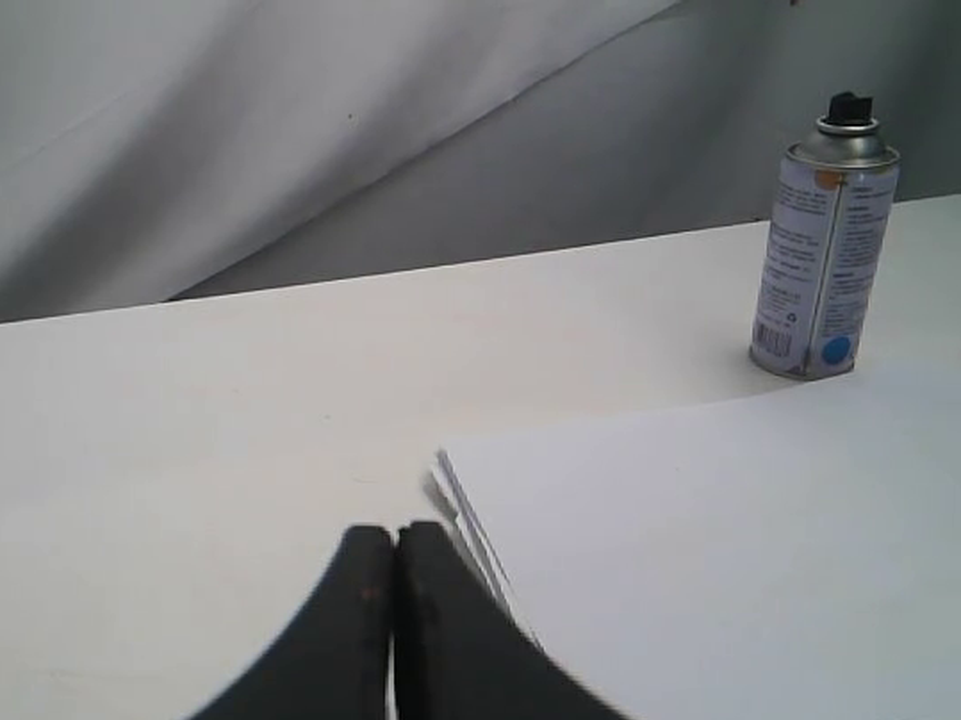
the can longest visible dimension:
162 millimetres
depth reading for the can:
496 millimetres
